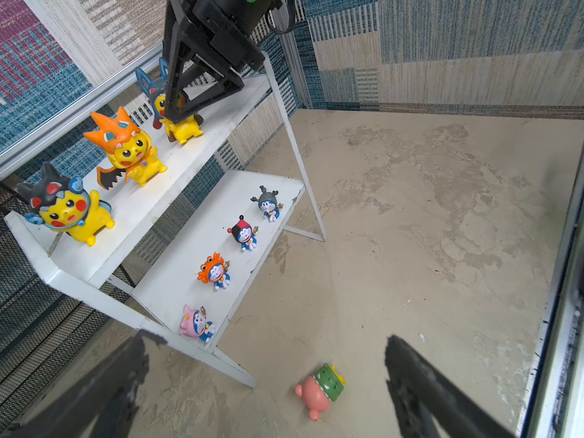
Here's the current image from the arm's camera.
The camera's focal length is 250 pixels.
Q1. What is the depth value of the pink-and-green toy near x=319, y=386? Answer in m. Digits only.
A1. 0.355

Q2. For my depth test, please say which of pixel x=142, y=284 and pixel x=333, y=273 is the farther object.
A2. pixel x=333, y=273

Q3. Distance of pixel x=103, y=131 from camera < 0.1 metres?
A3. Nope.

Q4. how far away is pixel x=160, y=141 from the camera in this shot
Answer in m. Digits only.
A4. 0.288

